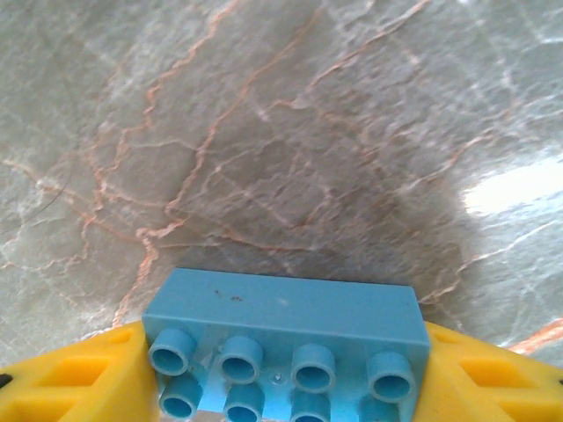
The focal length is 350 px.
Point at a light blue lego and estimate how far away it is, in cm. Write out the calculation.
Position in the image: (249, 347)
Endpoints: (148, 340), (426, 362)
Apparent size = √((426 - 148)² + (362 - 340)²) = 279 px
Real size ≈ 6.1 cm
Distance = focal length × real size / apparent size = 350 × 6.1 / 279 = 7.7 cm
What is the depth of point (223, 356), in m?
0.071
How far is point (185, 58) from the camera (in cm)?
7.2
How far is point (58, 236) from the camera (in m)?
0.095
